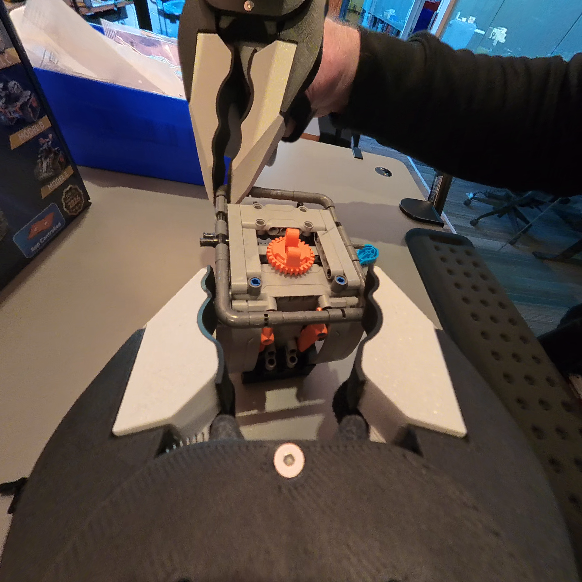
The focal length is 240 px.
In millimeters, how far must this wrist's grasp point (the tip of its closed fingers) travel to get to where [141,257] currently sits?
181

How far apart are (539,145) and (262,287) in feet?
1.08

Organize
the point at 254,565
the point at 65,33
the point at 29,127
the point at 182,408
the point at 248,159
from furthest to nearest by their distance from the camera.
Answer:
1. the point at 65,33
2. the point at 29,127
3. the point at 248,159
4. the point at 182,408
5. the point at 254,565

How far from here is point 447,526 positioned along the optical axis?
0.04m

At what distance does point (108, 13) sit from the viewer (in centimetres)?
227.1

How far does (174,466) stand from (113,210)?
1.049ft

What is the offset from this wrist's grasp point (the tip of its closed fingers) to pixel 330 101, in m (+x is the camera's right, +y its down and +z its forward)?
(0.038, -0.164, 0.080)

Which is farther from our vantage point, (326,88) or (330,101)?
(330,101)

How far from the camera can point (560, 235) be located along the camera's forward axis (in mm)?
2583

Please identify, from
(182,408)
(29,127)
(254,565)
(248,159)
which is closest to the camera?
(254,565)

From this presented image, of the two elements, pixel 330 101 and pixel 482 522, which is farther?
pixel 330 101

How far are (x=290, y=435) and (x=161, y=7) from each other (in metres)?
5.97

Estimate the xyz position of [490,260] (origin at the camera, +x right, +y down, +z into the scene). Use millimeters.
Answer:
(1707, -261, 2089)

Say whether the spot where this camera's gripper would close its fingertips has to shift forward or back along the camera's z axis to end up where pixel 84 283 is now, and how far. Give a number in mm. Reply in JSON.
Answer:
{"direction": "forward", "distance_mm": 67}

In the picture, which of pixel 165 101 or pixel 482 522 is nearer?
pixel 482 522

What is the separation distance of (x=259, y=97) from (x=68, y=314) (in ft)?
0.72

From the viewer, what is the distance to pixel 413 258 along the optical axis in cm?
33.3

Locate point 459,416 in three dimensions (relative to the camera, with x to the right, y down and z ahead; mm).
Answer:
(42, 31, 61)

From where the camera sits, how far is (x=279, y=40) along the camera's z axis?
0.489 ft

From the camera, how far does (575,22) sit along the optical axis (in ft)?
6.88

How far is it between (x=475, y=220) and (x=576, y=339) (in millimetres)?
2765

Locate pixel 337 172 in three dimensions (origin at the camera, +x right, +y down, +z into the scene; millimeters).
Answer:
(85, -216, 445)

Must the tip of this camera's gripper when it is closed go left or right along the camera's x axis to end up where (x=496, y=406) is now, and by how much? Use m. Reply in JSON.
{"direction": "right", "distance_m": 0.053}

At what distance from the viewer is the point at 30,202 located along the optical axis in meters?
0.21

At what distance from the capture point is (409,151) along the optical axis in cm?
28.5

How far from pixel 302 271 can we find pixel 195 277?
54 mm

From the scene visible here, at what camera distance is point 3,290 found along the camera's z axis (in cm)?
20.1
